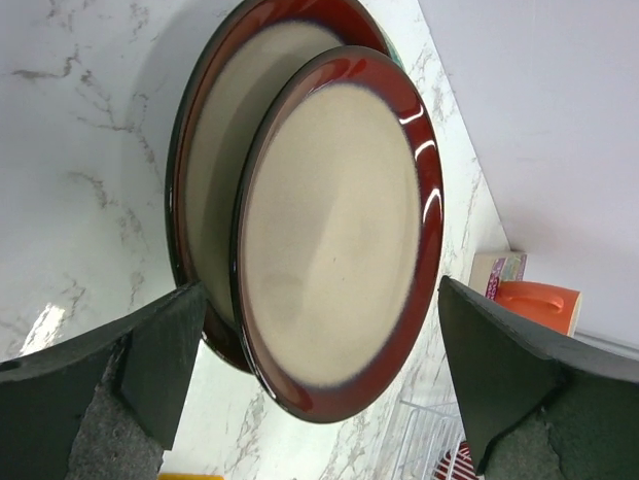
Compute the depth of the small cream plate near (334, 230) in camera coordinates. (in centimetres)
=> 22.1
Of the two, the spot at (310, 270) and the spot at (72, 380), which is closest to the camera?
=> spot at (72, 380)
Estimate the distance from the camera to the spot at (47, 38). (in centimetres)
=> 15.0
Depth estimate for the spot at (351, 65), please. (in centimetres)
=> 19.9
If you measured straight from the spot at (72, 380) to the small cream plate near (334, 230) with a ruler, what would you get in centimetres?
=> 16.0
